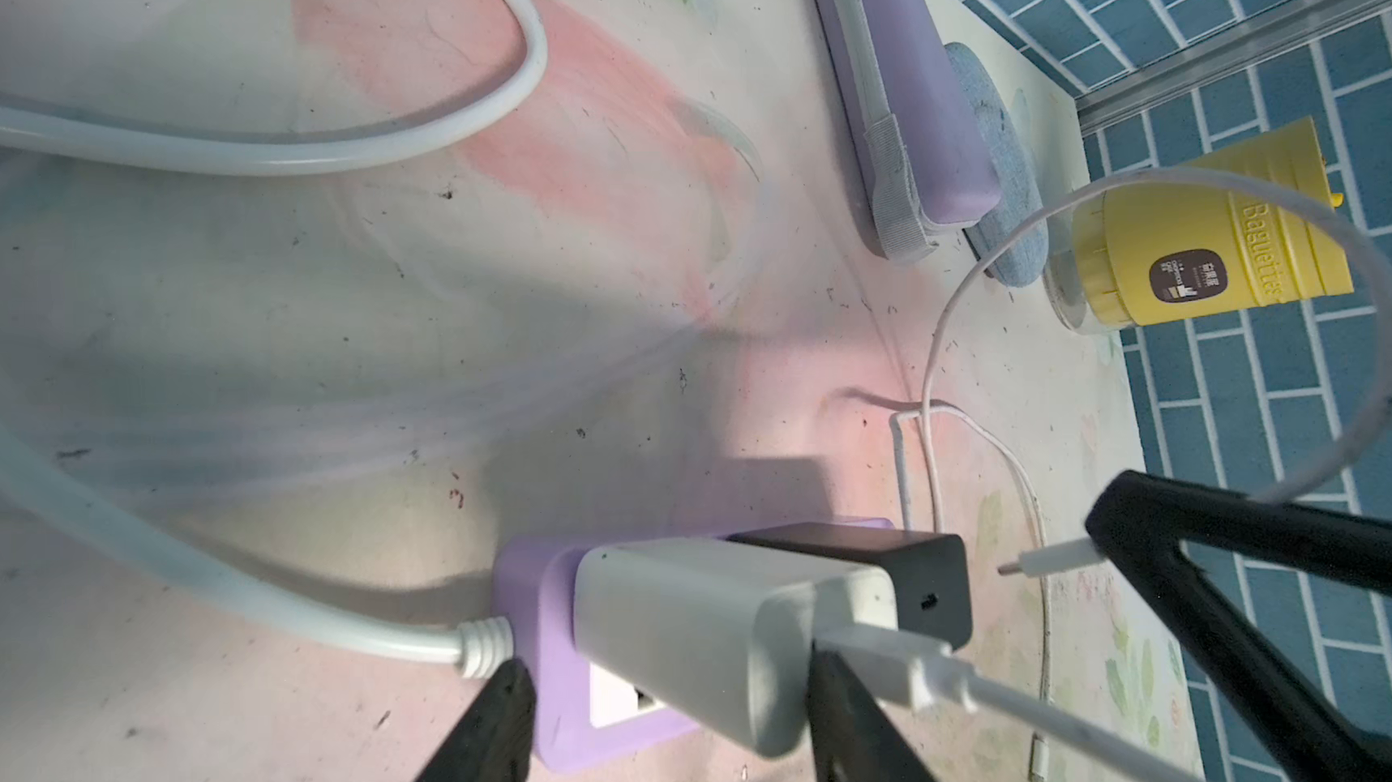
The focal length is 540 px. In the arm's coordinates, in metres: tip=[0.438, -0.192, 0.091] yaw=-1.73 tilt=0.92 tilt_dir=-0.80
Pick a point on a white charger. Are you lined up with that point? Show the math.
White charger: at (691, 625)
Where the gripper would land, going straight down: (550, 616)
Offset right in the picture ≈ 0.006 m
Offset up in the picture ≈ 0.004 m
Picture right, in the arm's axes = (cos(yaw), sin(yaw)) = (cos(-1.73), sin(-1.73)) = (-0.159, -0.987)
Picture up, in the arm's axes = (-sin(yaw), cos(yaw)) = (0.987, -0.159)
Move = offset right * picture right + offset up * picture up = 0.006 * (-0.159, -0.987) + 0.004 * (0.987, -0.159) = (0.003, -0.007) m
Target = tip + move = (0.438, -0.192) + (0.003, -0.007) = (0.441, -0.199) m
Length of the move = sqrt(0.003^2 + (-0.007)^2) = 0.008 m
Lined up (within 0.02 m)? 0.008 < 0.02, so yes
